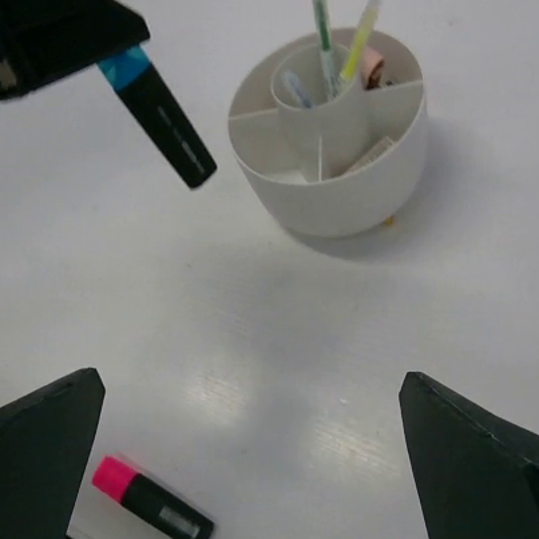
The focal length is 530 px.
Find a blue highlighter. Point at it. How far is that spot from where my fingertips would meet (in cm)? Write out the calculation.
Where the fingertips would meet: at (247, 384), depth ≈ 14.9 cm
Blue highlighter: at (130, 72), depth ≈ 28.3 cm
Forward = object depth - fingertip depth = 28.3 - 14.9 = 13.4 cm
Right of the fingertips ≈ -6.9 cm
Down from the fingertips ≈ -15.2 cm
Total distance = √(forward² + right² + down²) = √(13.4² + (-6.9)² + (-15.2)²) = 21.4 cm
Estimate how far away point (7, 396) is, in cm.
48.4
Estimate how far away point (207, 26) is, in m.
0.605
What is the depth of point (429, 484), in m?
0.122
